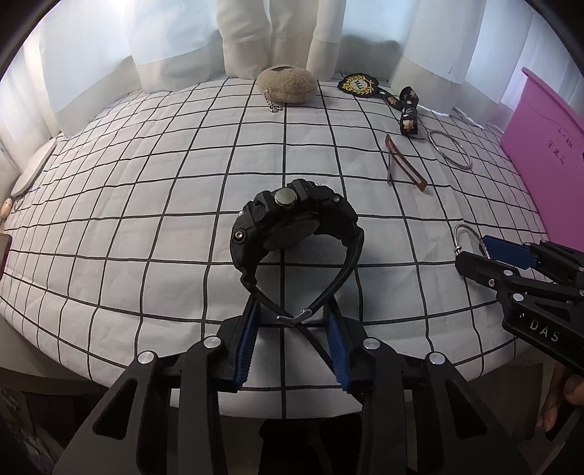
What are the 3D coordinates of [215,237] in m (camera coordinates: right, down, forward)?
(-0.053, -0.005, 0.147)

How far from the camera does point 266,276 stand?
136 millimetres

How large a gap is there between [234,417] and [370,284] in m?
0.118

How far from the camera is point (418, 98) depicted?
258 mm

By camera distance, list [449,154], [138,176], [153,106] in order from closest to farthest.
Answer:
[138,176] < [449,154] < [153,106]

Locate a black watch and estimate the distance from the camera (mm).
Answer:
[298,227], 106 mm

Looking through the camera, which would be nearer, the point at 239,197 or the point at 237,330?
the point at 237,330

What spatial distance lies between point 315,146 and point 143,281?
0.602 feet

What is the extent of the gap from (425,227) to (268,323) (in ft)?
0.459

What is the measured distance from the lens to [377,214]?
0.531 ft

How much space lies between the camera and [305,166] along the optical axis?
0.182 metres

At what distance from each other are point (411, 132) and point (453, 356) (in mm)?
228

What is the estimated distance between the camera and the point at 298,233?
11.5 centimetres

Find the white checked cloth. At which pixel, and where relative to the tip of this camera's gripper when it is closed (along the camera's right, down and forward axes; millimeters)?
[146, 183], offset (-134, -91, 39)

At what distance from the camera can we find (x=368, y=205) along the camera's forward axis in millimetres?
166

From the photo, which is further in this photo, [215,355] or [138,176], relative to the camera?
[138,176]

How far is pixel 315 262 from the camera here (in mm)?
142

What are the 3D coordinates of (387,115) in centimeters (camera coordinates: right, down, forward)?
(12.4, -16.7, 23.7)

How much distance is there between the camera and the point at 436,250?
150 millimetres
